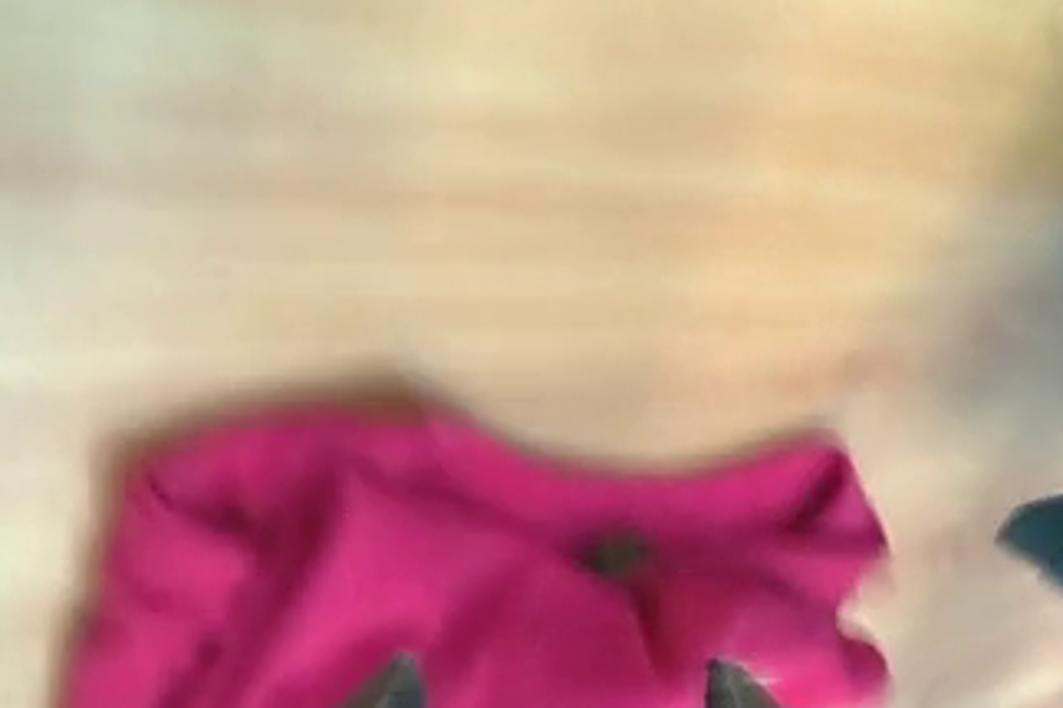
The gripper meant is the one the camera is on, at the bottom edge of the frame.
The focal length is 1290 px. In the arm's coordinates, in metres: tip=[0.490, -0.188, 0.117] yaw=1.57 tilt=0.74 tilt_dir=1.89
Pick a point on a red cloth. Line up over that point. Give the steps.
Red cloth: pixel (294, 554)
Where the gripper would land: (171, 367)
Offset right in the image: about 0.008 m
Offset up in the image: about -0.033 m
Image right, in the arm's axes = (cos(yaw), sin(yaw)) = (cos(1.57), sin(1.57)) = (0.001, 1.000)
Image up, in the arm's axes = (-sin(yaw), cos(yaw)) = (-1.000, 0.001)
Move = offset right * image right + offset up * image up = 0.008 * (0.001, 1.000) + (-0.033) * (-1.000, 0.001) = (0.033, 0.008) m
Target = tip + move = (0.490, -0.188) + (0.033, 0.008) = (0.523, -0.180) m
Length of the move = sqrt(0.033^2 + 0.008^2) = 0.034 m
Lined up before the move (within 0.02 m)? 0.034 >= 0.02, so no
